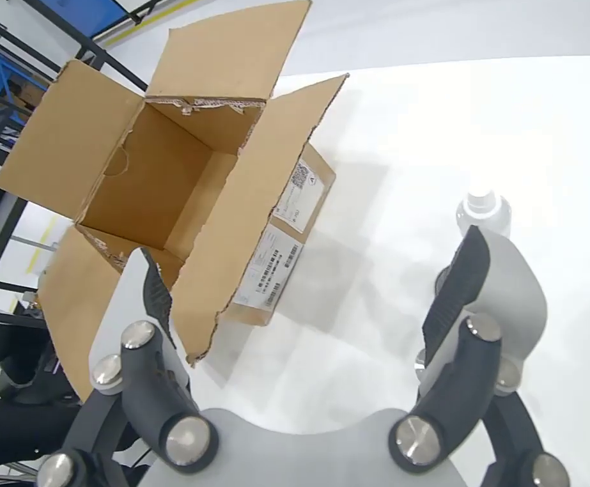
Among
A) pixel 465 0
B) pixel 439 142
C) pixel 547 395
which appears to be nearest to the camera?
pixel 547 395

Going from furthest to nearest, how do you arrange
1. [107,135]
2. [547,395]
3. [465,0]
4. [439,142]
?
[465,0]
[107,135]
[439,142]
[547,395]

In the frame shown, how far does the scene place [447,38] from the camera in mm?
1116

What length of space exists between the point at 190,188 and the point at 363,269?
41.1 cm

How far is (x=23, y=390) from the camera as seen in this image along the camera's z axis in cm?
126.5

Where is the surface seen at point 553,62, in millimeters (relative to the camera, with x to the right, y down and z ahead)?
(296, -204, 298)

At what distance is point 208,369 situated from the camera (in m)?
0.455

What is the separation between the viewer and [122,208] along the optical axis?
55.2cm

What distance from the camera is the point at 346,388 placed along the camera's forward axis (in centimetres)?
33.9

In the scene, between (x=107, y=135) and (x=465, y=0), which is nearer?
(x=107, y=135)

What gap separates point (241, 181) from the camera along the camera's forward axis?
29.1 centimetres

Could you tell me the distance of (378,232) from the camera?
0.364 meters

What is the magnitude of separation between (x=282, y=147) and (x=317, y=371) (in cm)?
25.1

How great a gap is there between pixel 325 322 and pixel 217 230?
0.559ft

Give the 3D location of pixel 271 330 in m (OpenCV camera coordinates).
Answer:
(-0.029, 0.114, 0.413)

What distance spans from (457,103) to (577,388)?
31.5 centimetres

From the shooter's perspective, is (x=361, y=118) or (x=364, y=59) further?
(x=364, y=59)

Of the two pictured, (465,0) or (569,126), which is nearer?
(569,126)

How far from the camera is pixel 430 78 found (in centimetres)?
38.0

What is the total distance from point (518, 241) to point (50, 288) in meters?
0.592

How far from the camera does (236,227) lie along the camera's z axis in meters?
0.266

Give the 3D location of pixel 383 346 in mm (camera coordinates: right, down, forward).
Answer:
(93, 110, 328)

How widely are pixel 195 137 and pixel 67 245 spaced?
27.8 centimetres
